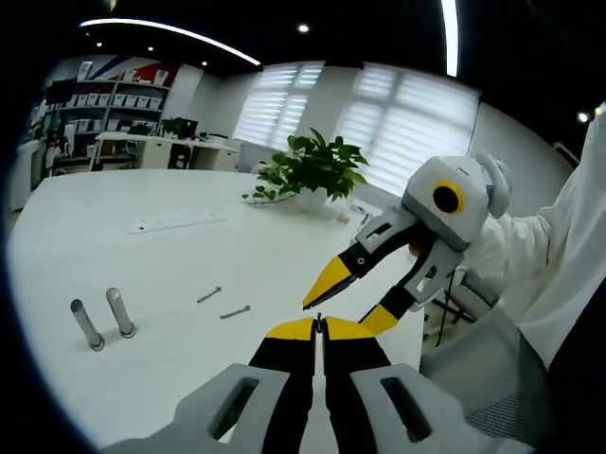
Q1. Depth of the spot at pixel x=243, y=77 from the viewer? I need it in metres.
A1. 3.518 m.

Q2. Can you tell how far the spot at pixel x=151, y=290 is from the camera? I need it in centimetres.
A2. It's 21.2 cm away.

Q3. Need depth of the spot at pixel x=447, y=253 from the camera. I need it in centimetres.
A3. 14.5 cm from the camera.

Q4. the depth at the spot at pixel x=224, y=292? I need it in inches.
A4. The camera is 11.3 in from the spot at pixel x=224, y=292.

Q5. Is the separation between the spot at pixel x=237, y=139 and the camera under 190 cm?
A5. no

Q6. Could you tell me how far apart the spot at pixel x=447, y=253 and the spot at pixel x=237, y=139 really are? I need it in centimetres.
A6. I get 421.7 cm.

